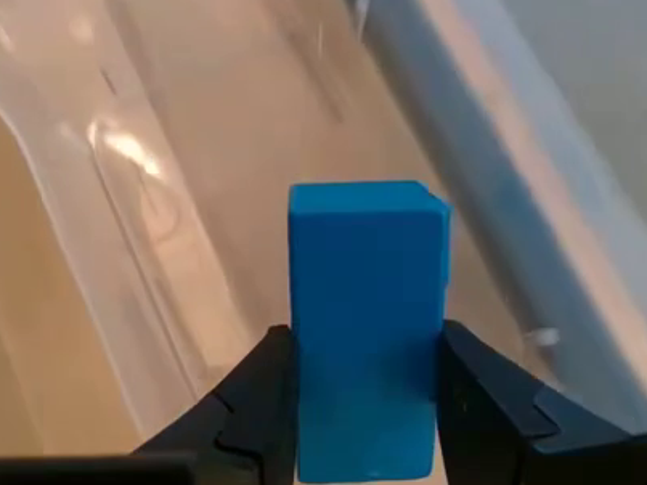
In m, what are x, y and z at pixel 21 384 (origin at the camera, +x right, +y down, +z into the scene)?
(-0.113, 0.053, 0.190)

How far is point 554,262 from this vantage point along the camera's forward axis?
0.211 metres

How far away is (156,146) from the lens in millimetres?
213

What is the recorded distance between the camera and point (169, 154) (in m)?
0.212

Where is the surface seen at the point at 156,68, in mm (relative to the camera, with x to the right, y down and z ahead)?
(-71, -73, 220)

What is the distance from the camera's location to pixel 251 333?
0.654ft

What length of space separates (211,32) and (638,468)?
0.226 meters

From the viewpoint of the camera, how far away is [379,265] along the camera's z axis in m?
0.092

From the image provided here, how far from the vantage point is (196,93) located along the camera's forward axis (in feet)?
0.717

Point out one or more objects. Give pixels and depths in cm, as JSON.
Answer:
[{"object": "blue block", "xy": [365, 330], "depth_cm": 9.5}]

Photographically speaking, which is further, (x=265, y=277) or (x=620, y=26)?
(x=620, y=26)

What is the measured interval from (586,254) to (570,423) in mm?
167

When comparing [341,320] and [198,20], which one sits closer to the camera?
[341,320]

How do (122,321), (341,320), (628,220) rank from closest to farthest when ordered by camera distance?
(341,320) → (122,321) → (628,220)

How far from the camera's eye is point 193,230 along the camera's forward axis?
0.206 m

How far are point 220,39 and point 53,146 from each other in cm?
8.3

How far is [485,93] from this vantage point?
22.5 centimetres
